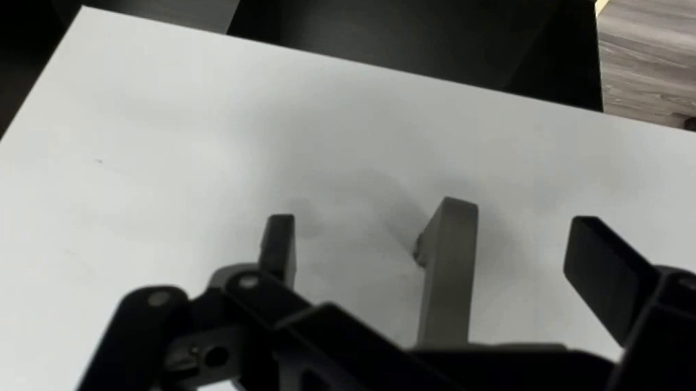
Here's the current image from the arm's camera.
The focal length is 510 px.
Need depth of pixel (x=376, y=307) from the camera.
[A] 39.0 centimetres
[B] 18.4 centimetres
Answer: [B] 18.4 centimetres
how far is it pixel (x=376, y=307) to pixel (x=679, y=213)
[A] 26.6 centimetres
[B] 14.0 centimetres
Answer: [B] 14.0 centimetres
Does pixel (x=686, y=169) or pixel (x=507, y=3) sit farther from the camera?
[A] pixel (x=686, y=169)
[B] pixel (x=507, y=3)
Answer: [B] pixel (x=507, y=3)
